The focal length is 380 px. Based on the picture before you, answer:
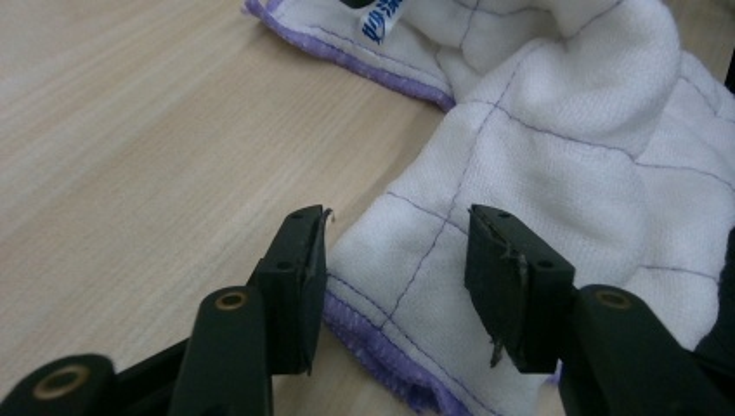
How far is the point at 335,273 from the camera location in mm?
95

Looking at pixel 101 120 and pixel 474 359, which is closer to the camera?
pixel 474 359

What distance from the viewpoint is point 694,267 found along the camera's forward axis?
105 mm

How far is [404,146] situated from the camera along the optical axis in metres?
0.149

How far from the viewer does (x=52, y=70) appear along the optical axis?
5.15 inches

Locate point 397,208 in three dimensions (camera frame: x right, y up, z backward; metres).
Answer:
(0.008, 0.000, -0.102)

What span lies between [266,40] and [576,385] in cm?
15.6

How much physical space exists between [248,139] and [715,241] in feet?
0.532

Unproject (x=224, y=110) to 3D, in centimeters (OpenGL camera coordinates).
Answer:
(-5.3, 3.6, -13.9)

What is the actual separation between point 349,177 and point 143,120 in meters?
0.075

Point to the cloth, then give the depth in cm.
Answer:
(538, 156), 10.3 cm

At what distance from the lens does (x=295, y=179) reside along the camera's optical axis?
0.133 m

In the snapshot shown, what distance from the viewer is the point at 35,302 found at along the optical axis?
0.338 feet

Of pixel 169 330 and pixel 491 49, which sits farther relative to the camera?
pixel 491 49

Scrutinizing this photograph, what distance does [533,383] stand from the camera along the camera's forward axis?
9.2cm

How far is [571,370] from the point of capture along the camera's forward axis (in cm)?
6.6

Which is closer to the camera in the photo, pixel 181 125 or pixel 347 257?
pixel 347 257

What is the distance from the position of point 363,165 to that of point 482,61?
0.065 m
